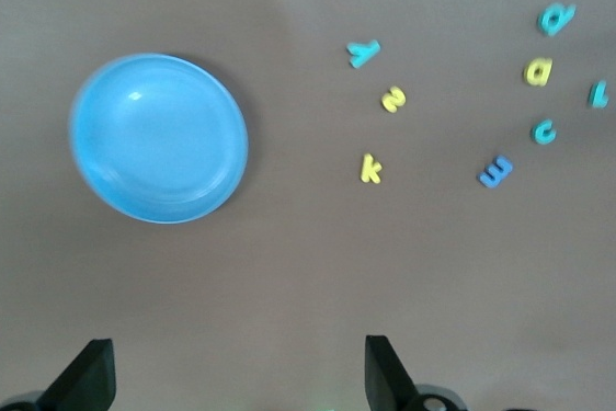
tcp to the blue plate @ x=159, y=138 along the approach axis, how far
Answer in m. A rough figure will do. Something like 0.35 m.
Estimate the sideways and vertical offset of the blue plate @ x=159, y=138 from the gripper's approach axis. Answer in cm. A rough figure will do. Move the gripper 12 cm left and 9 cm up.
